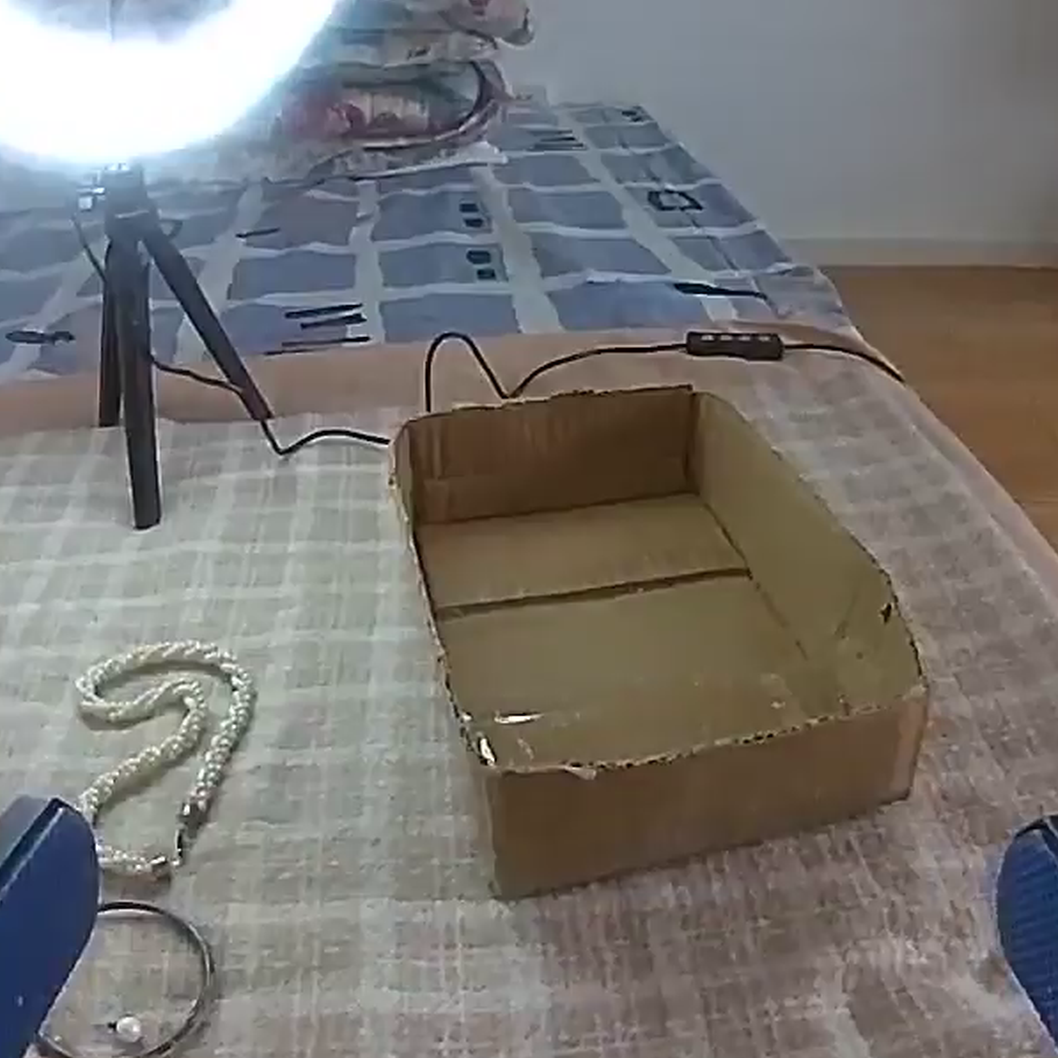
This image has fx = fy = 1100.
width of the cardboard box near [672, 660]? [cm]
19.2

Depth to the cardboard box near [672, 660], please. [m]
0.474

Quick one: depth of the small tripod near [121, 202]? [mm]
579

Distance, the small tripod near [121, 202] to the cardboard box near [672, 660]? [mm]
396

